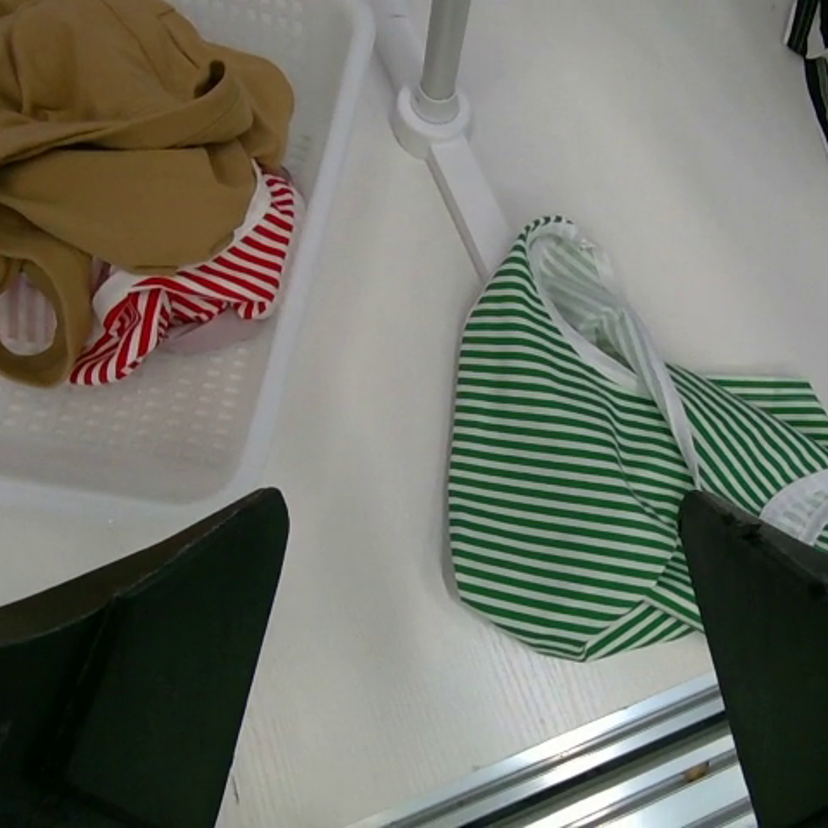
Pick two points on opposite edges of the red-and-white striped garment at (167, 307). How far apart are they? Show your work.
Real size ≈ 15.2 cm
Opposite edges: (73, 369), (294, 224)
Apparent size = √((294 − 73)² + (369 − 224)²) = 264 px
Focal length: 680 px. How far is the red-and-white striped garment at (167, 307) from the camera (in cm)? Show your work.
Distance = focal length × real size ÷ apparent size = 680 × 15.2 ÷ 264 = 39.2 cm
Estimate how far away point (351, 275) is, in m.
0.48
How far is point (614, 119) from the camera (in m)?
0.55
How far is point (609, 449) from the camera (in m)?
0.42
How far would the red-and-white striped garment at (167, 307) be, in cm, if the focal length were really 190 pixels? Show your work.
Distance = focal length × real size ÷ apparent size = 190 × 15.2 ÷ 264 = 10.9 cm
